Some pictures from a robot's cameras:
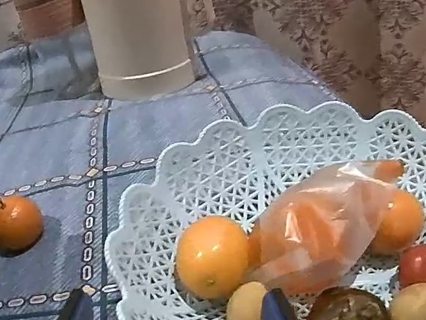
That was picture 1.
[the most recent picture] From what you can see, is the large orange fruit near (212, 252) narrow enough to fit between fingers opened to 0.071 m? Yes.
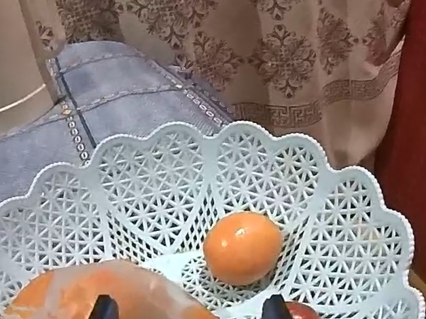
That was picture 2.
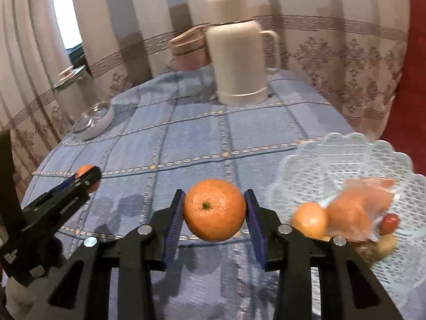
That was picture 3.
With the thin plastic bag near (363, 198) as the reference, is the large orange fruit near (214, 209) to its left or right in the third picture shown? Left.
